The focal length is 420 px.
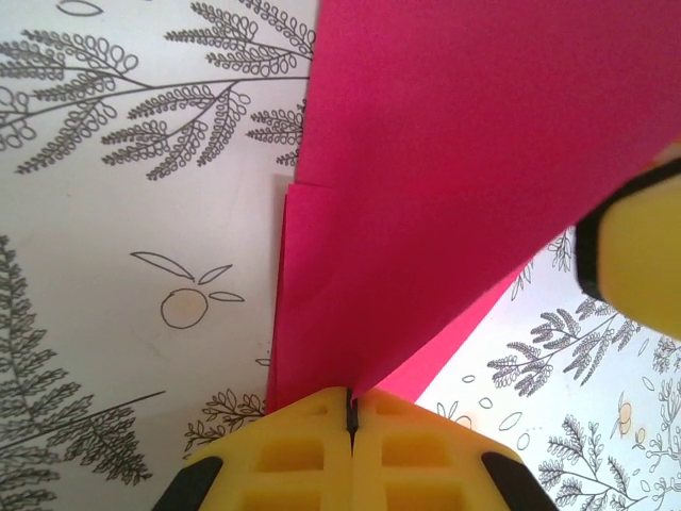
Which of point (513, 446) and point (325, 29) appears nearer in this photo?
point (325, 29)

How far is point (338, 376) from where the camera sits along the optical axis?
92mm

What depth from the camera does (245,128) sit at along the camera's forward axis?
0.276 ft

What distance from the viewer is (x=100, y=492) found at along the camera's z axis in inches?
2.90

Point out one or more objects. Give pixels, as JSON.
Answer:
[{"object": "paper", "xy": [448, 161]}]

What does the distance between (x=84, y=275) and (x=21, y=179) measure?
0.70 inches

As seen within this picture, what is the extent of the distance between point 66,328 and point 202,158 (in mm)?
38

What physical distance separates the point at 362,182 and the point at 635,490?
19.4cm

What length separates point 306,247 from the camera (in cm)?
9.2

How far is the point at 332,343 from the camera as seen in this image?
9.2cm

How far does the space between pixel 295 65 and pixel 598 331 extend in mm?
148

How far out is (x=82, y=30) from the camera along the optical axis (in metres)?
0.069

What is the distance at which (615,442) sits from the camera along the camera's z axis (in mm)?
171

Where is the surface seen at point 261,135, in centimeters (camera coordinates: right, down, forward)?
(-1.7, -2.5, 8.6)

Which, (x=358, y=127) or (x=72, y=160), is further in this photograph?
(x=358, y=127)

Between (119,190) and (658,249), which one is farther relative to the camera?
(119,190)

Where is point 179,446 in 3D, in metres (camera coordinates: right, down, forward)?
(-0.032, 0.037, 0.080)

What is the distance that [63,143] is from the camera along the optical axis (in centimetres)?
6.8
